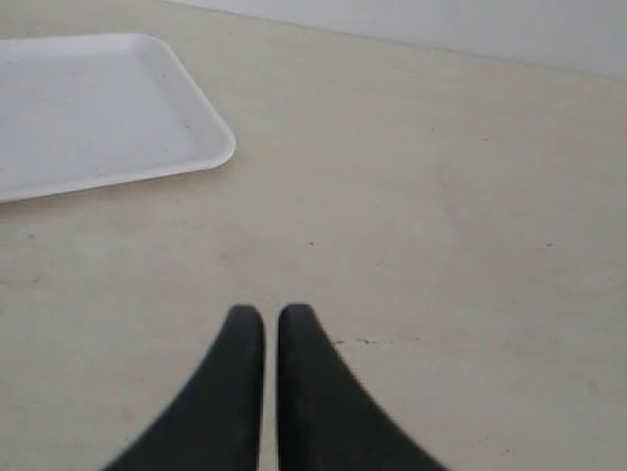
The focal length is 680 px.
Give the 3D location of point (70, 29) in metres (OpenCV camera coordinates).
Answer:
(-0.203, -0.172, 0.548)

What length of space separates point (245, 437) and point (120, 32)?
544 millimetres

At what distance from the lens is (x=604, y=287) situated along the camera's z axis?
1.385 ft

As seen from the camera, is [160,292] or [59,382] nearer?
[59,382]

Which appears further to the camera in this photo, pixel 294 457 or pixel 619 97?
pixel 619 97

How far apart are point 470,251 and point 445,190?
0.199ft

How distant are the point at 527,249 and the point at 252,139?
19.4cm

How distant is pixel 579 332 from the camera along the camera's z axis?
1.271ft

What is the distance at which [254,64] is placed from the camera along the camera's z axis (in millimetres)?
562

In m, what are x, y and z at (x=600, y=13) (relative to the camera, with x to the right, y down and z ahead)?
(0.260, -0.203, 0.619)

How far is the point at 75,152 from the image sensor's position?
1.390 feet

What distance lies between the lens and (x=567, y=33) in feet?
2.080

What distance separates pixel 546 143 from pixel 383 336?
270mm

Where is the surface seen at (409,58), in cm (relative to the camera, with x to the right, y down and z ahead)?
(8.9, -16.4, 62.2)

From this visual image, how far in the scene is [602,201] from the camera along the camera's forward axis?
0.495 meters

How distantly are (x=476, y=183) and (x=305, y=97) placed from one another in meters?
0.150

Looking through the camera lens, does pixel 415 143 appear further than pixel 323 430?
Yes

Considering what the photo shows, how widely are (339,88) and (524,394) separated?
29.7 centimetres

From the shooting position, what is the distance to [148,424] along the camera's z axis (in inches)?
11.55

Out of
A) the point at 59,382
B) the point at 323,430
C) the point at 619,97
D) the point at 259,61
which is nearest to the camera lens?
the point at 323,430

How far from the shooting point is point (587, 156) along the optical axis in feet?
1.775

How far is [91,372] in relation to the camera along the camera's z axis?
307 millimetres

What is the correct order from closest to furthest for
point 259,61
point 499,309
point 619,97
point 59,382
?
1. point 59,382
2. point 499,309
3. point 259,61
4. point 619,97
